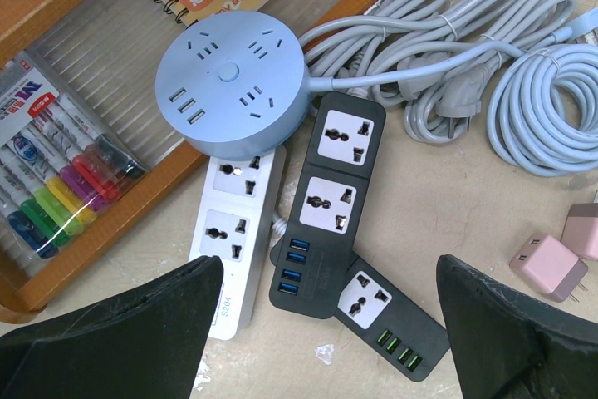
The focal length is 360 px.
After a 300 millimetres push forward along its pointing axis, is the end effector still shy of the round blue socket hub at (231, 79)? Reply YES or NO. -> NO
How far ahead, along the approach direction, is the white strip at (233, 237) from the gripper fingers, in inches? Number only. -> 3.2
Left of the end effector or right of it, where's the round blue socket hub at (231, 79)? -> left
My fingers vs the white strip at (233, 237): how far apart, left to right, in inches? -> left 3.1
